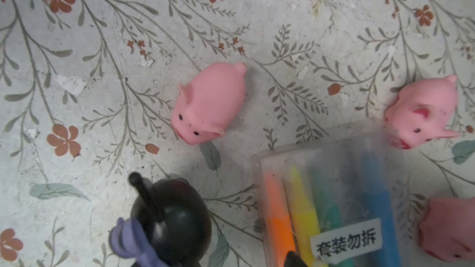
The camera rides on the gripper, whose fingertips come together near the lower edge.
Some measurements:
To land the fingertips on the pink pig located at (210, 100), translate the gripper 0.004 m to the left, 0.063 m up and 0.039 m forward.
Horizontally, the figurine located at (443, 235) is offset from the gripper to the right.
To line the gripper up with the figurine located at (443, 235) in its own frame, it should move 0.160 m to the right and 0.026 m down.
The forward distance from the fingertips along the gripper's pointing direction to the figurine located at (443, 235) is 0.036 m.
